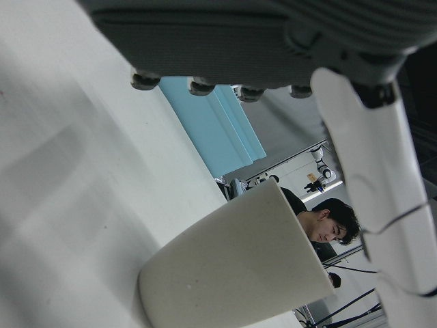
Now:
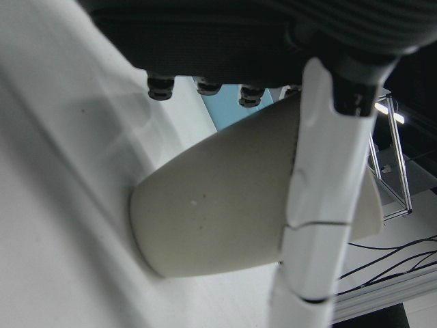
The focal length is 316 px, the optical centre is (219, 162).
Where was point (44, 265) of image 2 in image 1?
out of view
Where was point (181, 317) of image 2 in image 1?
out of view
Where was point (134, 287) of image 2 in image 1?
out of view
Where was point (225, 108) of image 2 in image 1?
[219, 158]
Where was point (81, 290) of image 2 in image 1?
out of view
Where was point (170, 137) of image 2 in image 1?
[171, 211]
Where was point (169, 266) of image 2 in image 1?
out of view
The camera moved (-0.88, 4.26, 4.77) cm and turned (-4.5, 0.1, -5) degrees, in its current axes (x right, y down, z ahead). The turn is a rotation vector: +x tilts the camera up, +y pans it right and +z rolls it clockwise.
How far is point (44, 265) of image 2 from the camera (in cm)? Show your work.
Match in image 1: out of view, so can't triangulate
Depth by eye ≈ 9.5 cm
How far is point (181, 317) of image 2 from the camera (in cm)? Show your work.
Match in image 1: out of view, so can't triangulate
Depth by eye ≈ 16.9 cm
